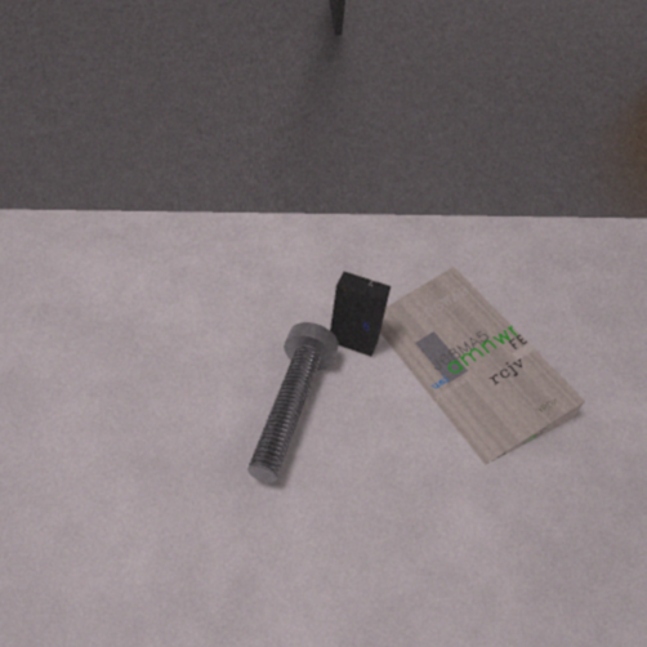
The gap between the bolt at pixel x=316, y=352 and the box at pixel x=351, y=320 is 1.4 centimeters.
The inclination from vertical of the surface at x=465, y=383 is 73°.
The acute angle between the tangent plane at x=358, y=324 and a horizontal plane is 90°.
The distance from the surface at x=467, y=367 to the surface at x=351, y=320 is 9.3 centimeters.
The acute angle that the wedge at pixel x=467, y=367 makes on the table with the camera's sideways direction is 60°.
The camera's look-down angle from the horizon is 49°.
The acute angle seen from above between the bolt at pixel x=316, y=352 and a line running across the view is 74°.
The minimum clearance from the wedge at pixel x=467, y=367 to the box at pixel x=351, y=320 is 0.7 centimeters.
